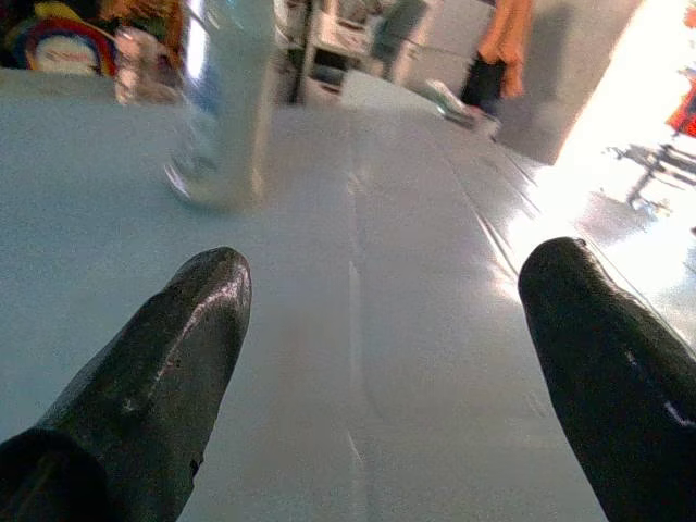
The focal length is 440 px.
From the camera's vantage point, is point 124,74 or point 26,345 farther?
point 124,74

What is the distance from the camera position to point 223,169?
228 millimetres

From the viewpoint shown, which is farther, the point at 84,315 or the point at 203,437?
the point at 84,315

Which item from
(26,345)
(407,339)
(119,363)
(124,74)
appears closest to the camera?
(119,363)

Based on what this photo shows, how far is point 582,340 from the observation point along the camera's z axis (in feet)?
0.251

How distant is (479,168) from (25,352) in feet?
1.478

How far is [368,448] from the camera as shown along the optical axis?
147 mm

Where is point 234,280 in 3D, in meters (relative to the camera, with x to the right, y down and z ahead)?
(-0.024, 0.005, 0.093)

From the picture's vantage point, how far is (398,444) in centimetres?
15.2

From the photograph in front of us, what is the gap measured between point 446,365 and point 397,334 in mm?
26

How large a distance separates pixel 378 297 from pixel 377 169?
19.4 centimetres

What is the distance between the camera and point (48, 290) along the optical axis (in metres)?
0.167

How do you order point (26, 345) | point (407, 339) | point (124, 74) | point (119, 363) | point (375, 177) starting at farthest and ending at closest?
point (124, 74)
point (375, 177)
point (407, 339)
point (26, 345)
point (119, 363)

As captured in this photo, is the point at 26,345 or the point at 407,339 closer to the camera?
the point at 26,345

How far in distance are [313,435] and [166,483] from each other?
0.280 ft

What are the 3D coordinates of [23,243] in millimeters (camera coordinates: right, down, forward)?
(-137, -7, 185)

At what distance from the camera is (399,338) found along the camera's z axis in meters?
0.200

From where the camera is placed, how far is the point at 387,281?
9.34 inches

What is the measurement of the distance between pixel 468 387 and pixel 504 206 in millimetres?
264

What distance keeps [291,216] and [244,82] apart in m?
0.084

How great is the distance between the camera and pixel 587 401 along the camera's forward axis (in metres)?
0.076

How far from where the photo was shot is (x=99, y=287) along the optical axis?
6.90 inches

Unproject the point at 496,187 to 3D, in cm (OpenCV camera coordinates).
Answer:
(15.3, -7.3, 45.1)
